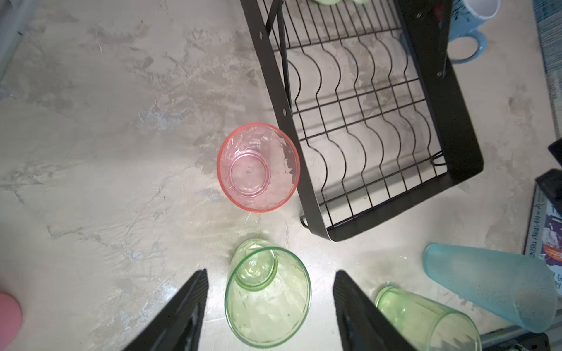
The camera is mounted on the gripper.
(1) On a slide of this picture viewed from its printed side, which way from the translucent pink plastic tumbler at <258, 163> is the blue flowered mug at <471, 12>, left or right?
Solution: right
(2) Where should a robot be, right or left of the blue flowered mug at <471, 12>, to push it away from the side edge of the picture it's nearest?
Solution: right
